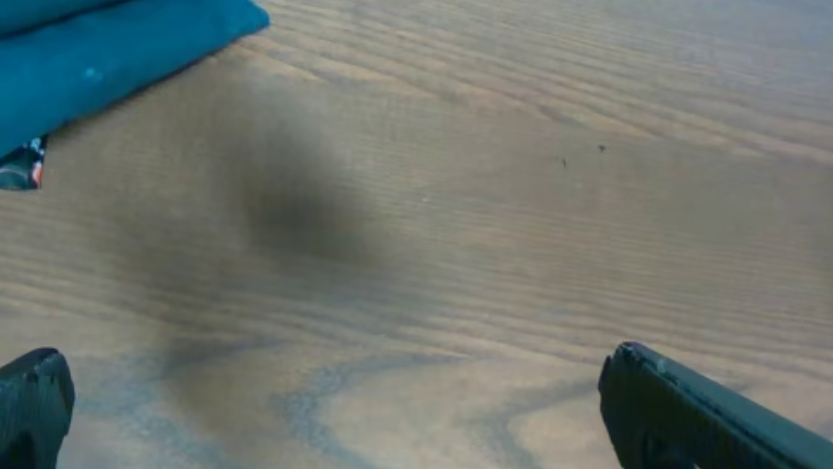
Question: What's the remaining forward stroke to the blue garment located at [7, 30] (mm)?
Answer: Roughly 207 millimeters.

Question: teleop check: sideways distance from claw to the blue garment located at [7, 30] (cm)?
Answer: Left: 16.3 centimeters.

